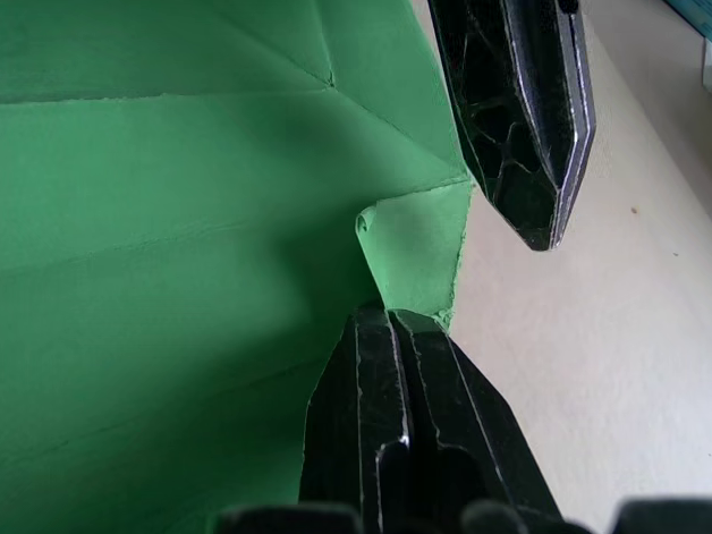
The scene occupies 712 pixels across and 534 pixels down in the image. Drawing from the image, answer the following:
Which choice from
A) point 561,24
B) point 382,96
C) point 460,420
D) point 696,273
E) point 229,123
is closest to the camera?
point 460,420

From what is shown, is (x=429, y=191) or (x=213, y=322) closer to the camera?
(x=213, y=322)

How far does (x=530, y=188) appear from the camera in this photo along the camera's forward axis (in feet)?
0.33

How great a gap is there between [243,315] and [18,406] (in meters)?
0.04

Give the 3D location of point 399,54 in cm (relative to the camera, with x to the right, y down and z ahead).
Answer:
(1.4, -6.6, 13.7)

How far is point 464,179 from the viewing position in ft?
0.44

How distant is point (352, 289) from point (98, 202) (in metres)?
0.06

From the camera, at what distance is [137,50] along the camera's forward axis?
0.11 meters

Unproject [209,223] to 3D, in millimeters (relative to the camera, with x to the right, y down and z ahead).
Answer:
(-32, -10, 98)

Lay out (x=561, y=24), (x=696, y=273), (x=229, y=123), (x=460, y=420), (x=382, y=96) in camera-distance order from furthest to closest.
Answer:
(x=696, y=273)
(x=382, y=96)
(x=229, y=123)
(x=561, y=24)
(x=460, y=420)

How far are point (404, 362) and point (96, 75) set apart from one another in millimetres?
97

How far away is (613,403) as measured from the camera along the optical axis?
133 millimetres

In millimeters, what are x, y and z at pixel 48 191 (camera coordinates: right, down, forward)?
(-62, -15, 88)

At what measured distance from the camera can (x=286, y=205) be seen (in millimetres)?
107

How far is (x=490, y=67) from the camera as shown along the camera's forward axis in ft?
0.30

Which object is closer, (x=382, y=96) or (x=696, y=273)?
(x=382, y=96)

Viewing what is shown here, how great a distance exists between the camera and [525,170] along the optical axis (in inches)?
3.89

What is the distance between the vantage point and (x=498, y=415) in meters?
0.07

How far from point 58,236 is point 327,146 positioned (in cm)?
6.6

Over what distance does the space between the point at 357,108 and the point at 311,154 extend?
0.03 m

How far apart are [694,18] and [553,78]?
34.1cm

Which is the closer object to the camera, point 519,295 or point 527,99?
point 527,99

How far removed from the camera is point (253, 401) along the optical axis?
0.09 m
